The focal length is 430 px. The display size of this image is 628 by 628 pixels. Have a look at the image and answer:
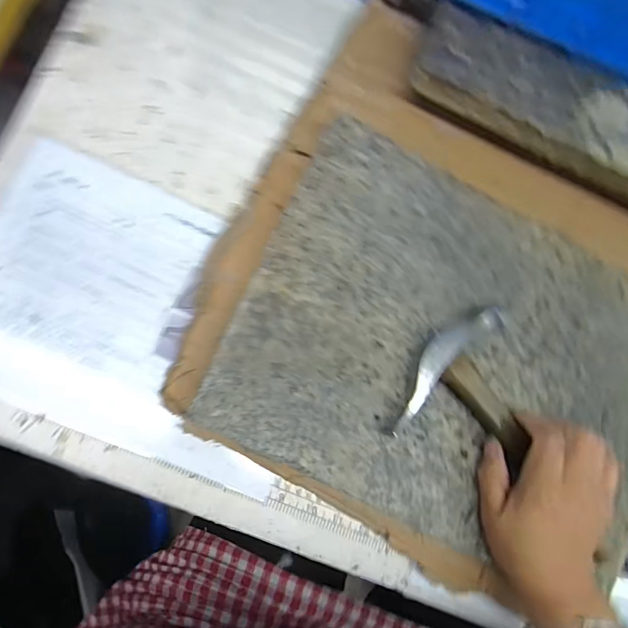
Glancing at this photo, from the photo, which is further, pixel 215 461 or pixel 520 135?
pixel 520 135

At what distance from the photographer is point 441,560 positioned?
38.1 centimetres

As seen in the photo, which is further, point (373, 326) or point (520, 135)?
point (520, 135)

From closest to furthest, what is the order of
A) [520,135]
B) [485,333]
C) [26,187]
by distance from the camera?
[26,187]
[485,333]
[520,135]

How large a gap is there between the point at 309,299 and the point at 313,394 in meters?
0.078

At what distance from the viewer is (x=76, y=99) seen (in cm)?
36.0

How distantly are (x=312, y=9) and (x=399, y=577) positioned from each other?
526 millimetres

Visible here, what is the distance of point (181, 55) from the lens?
40.7 cm

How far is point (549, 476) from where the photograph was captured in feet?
1.127

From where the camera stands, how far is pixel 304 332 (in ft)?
1.179

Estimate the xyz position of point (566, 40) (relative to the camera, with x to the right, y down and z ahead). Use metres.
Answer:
(0.213, -0.235, 0.446)

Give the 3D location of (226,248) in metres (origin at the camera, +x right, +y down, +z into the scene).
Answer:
(-0.080, -0.055, 0.373)

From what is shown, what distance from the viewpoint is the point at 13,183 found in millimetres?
330

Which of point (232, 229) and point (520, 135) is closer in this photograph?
point (232, 229)

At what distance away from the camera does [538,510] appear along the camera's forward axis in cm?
34.0

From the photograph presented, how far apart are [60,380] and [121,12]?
0.336 m

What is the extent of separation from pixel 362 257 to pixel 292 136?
0.428 ft

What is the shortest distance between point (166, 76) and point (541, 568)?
20.19 inches

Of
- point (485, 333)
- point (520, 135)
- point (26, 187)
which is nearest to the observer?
point (26, 187)

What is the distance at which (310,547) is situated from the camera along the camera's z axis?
0.353 m

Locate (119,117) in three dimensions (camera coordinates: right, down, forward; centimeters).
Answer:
(-17.2, -17.0, 37.0)

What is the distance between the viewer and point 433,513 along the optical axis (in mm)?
365

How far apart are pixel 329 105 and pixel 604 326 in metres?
0.327
